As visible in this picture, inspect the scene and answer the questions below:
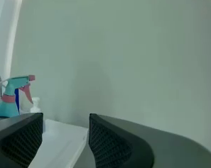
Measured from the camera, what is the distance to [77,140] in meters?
0.388

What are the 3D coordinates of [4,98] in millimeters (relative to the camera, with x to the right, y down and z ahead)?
(-210, 42, 166)

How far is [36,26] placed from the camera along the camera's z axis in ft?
1.927

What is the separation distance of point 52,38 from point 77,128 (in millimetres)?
542

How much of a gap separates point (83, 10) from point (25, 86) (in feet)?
1.845

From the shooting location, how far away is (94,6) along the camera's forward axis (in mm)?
526

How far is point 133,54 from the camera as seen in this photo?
520 mm

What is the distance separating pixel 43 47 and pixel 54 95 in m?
0.331

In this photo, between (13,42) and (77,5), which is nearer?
(77,5)

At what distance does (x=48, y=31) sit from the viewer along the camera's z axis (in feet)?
1.890

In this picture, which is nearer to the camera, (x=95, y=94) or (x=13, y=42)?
(x=95, y=94)

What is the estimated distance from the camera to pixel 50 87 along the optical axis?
0.593 metres

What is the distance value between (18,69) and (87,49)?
56.3 cm

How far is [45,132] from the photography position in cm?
39.4

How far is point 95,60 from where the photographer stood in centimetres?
54.6

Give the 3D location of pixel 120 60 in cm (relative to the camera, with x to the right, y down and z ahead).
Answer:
(7.5, -11.1, 53.0)
